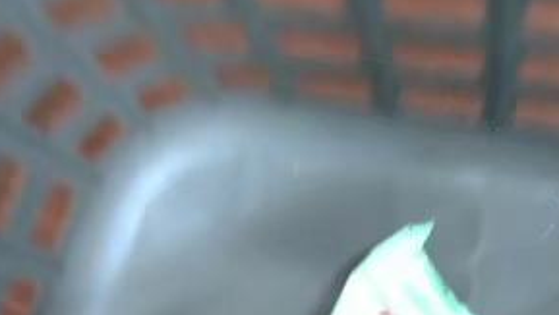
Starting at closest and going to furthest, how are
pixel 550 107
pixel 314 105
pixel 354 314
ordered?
pixel 550 107
pixel 354 314
pixel 314 105

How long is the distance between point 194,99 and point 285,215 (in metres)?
0.051

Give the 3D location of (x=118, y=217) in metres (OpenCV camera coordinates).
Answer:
(-0.053, 0.020, 0.224)

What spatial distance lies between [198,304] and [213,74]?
0.076 metres

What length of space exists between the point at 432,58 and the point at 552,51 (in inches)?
1.35

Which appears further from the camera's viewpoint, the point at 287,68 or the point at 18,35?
the point at 287,68

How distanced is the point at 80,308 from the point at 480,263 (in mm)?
131

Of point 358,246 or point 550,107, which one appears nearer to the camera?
point 550,107

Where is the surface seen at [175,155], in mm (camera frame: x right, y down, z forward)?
(-35, -1, 230)

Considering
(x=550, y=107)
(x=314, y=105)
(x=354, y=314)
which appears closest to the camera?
(x=550, y=107)

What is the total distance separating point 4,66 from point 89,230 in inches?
2.50

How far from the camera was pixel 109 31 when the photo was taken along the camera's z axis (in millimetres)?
190

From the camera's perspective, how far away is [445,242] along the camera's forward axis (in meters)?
0.198

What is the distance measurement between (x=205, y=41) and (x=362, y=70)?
0.048m

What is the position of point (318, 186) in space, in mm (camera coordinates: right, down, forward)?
(14, 10, 216)

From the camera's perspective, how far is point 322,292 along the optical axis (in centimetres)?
20.4

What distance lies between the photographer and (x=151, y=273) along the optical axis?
223mm

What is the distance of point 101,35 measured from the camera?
0.624 feet

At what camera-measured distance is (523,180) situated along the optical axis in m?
0.196

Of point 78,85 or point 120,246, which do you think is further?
point 120,246

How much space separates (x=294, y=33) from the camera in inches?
7.19

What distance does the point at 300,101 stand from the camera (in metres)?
0.220

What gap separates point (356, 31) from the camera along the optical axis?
0.570 ft
